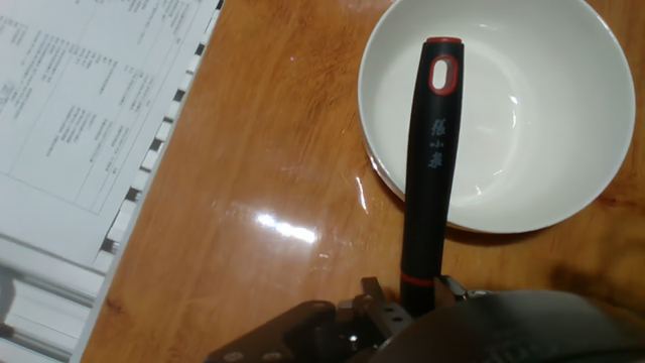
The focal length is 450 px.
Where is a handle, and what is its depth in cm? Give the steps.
Pixel: (435, 120)
Edges: (406, 174), (451, 179)
Size in pixels = sqrt((451 - 406)^2 + (179 - 174)^2) = 45 px
Physical size: about 2.3 cm
Distance = focal length * physical size / size in pixels = 450 * 2.3 / 45 = 23.0 cm
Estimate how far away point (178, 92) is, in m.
0.39
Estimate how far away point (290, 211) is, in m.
0.37
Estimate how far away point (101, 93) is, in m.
0.40
